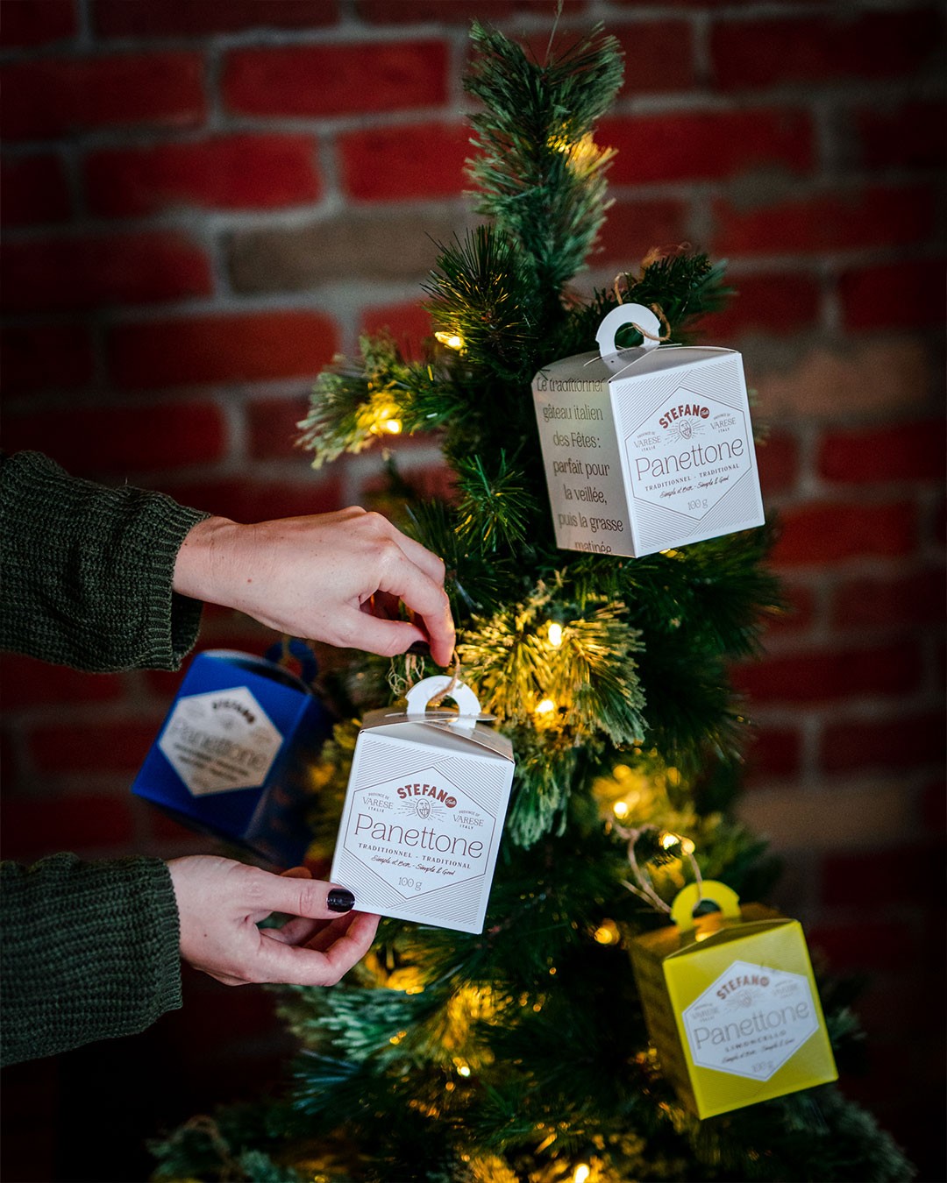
[INFO] the hanging panettone box at <423, 811> measured width (cm): 8.3
[INFO] gripper opening for the yellow panettone box at <730, 1003> (cm): 9.4
[INFO] the white cardboard box at <646, 443> / the yellow panettone box at <730, 1003> distance (cm): 31.0
[INFO] distance from camera to the red brick at <203, 175> (cm): 116.4
[INFO] farthest of the blue foil box at <238, 754> and the hanging panettone box at <423, 811>: blue foil box
